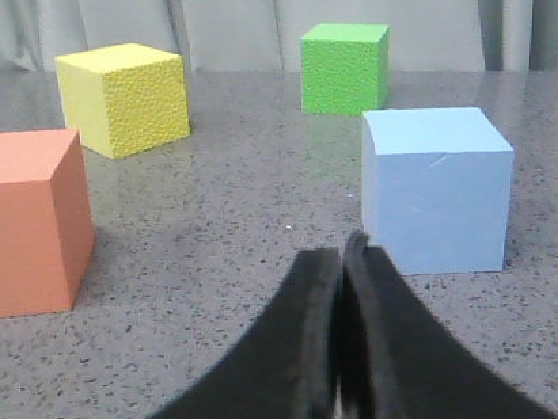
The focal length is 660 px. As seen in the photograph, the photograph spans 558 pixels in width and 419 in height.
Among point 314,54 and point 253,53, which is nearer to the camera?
point 314,54

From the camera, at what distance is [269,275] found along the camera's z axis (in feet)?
1.030

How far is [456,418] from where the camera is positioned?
6.7 centimetres

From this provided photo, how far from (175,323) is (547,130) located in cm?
31.2

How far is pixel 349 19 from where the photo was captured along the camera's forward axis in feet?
2.029

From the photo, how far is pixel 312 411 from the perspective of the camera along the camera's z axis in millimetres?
73

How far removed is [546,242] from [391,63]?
0.338 meters

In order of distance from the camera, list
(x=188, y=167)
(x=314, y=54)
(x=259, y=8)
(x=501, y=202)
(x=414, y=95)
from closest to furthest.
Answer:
(x=501, y=202) < (x=188, y=167) < (x=314, y=54) < (x=414, y=95) < (x=259, y=8)

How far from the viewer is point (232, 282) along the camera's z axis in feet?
1.021

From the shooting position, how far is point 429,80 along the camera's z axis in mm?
592

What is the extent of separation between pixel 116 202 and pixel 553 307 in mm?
241

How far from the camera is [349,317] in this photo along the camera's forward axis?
10.8cm

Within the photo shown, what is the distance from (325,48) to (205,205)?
0.582ft

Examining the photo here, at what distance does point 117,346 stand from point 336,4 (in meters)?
0.436

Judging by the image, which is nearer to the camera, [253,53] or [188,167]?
[188,167]

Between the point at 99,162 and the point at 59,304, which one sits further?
the point at 99,162

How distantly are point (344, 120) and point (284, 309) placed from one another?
1.361ft

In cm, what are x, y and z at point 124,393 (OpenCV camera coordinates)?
(-5.4, 6.4, 25.2)

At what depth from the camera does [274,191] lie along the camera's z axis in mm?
395

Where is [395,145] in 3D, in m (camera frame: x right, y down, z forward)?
(0.051, -0.028, 0.289)

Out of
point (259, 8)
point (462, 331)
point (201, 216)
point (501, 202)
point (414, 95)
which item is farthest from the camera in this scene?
point (259, 8)

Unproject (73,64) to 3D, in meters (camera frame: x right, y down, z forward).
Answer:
(-0.134, -0.096, 0.445)

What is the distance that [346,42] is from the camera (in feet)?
1.590
